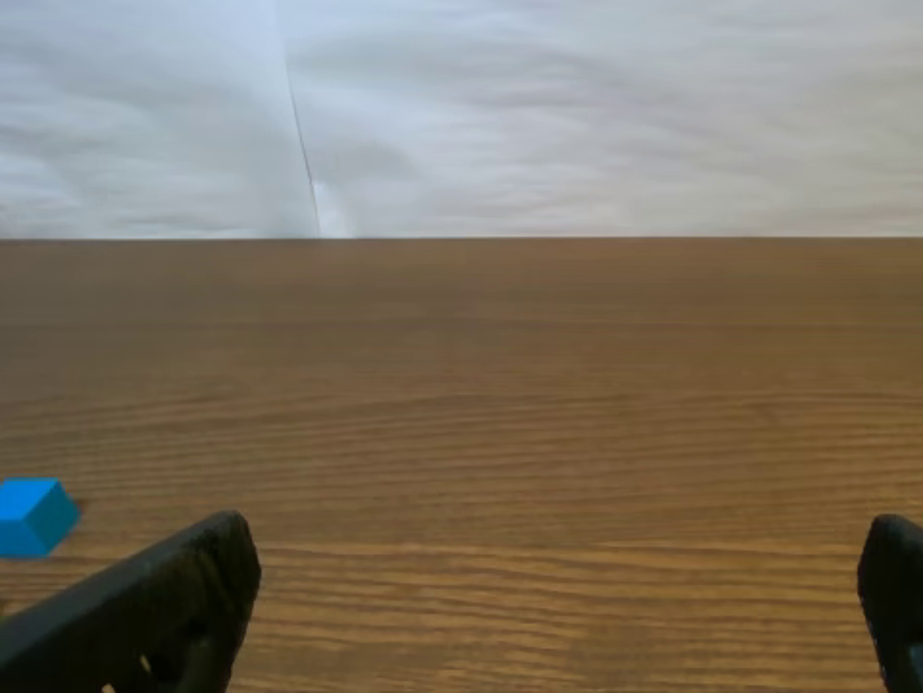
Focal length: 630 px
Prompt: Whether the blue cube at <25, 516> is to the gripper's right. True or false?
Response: False

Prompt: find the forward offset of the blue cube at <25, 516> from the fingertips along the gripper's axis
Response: Around 5.7 inches

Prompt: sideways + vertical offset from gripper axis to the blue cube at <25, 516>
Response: Left by 10.0 inches / down by 5.3 inches

